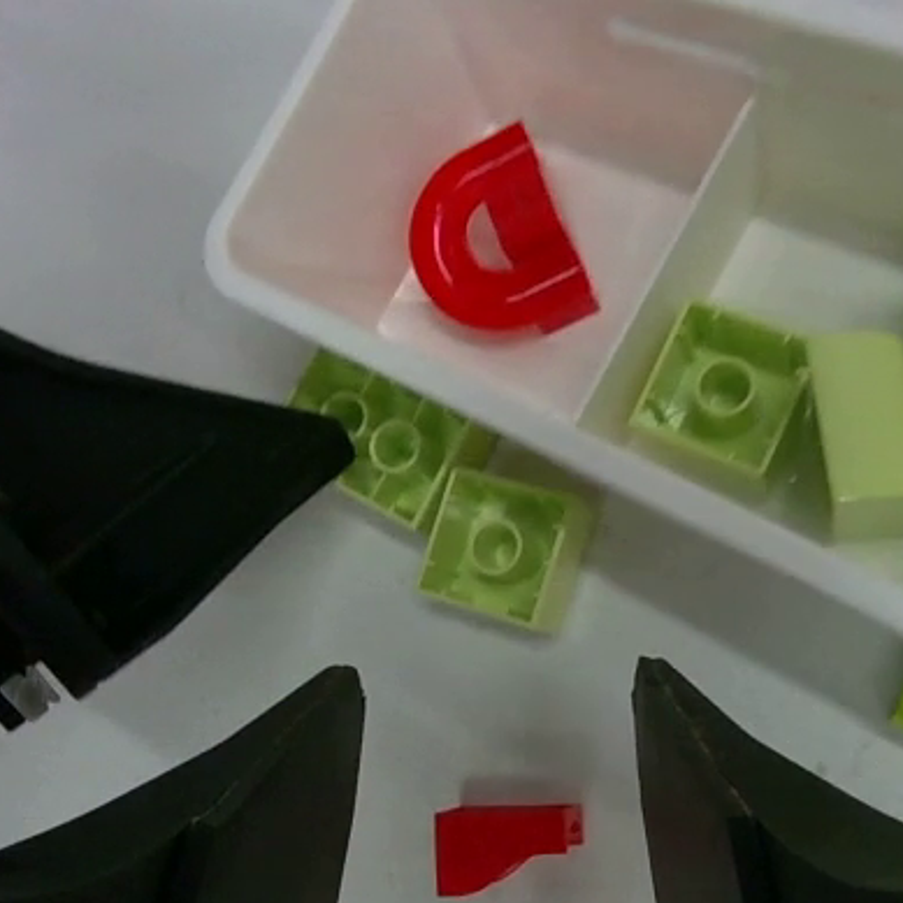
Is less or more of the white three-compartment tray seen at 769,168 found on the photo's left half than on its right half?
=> Less
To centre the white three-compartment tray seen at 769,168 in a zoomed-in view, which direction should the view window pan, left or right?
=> Right
